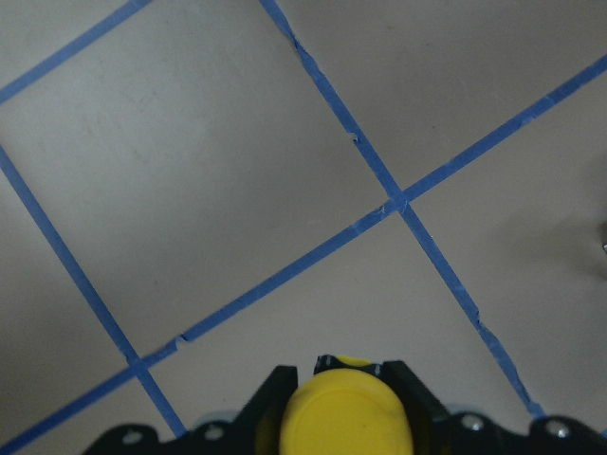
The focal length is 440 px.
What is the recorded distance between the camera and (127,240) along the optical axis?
0.346 metres

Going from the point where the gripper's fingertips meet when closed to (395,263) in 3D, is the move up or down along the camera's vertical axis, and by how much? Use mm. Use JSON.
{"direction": "up", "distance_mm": 30}

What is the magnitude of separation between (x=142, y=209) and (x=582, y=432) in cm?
31.5

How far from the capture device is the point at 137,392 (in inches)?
13.67

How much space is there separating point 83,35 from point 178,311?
0.229m

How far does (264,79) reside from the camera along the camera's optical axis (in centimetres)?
34.0

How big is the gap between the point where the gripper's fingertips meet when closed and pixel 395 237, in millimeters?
194

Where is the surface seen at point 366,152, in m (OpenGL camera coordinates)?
(0.047, 0.058, -0.339)

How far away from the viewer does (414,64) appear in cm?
33.6

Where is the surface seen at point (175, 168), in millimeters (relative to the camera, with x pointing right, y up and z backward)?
(-101, 46, -343)

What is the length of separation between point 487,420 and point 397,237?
230 millimetres

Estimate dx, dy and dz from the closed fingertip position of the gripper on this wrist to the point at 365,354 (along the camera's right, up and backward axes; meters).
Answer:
(0.035, -0.041, -0.180)

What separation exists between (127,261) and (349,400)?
267mm

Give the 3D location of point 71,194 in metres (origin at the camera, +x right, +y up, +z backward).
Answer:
(-0.184, 0.026, -0.346)

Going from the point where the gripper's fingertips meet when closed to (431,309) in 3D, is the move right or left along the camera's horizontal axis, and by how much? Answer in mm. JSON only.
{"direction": "right", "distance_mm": 85}

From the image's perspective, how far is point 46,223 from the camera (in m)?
0.347

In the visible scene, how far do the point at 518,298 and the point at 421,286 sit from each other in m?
0.074

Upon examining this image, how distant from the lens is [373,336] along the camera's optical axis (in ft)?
1.117

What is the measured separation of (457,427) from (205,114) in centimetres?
29.4

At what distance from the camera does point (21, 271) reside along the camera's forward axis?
34.9 cm

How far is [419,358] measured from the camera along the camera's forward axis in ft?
1.114

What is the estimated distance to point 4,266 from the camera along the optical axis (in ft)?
1.146
